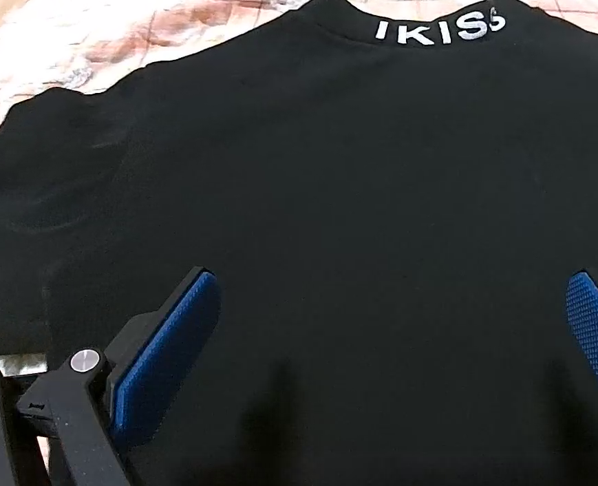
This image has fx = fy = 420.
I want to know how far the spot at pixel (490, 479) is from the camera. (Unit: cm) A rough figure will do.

13 centimetres

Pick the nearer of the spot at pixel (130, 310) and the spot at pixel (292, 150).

the spot at pixel (130, 310)

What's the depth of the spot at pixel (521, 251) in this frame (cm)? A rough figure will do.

16 centimetres

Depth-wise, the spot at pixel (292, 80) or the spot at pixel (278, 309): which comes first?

the spot at pixel (278, 309)

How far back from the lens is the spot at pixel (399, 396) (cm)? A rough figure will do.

15 centimetres

